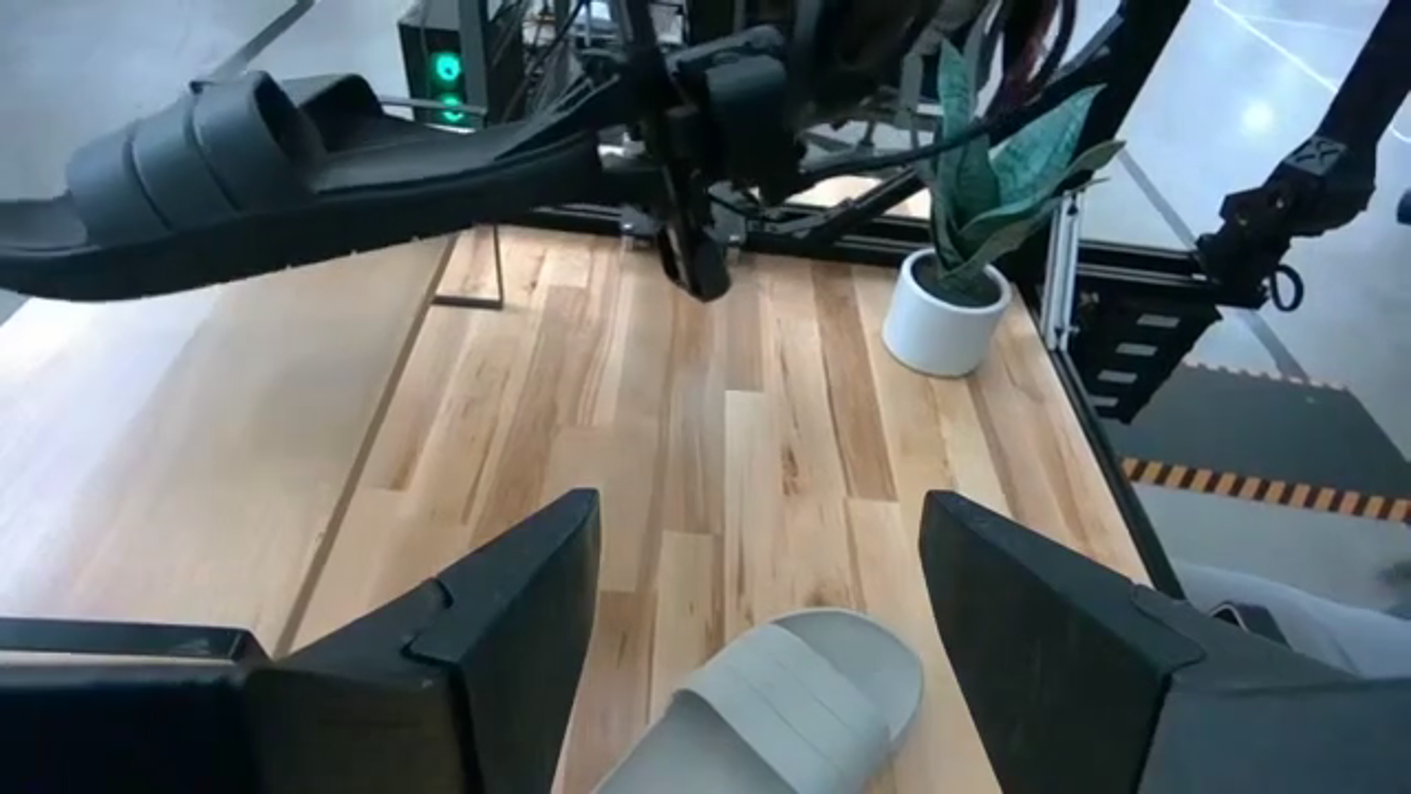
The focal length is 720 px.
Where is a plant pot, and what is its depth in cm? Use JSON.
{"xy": [938, 334], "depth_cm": 61.5}
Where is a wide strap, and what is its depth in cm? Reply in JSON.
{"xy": [785, 702], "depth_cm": 36.5}
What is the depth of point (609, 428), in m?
0.555
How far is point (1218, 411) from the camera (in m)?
2.008
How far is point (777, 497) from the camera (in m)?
0.532
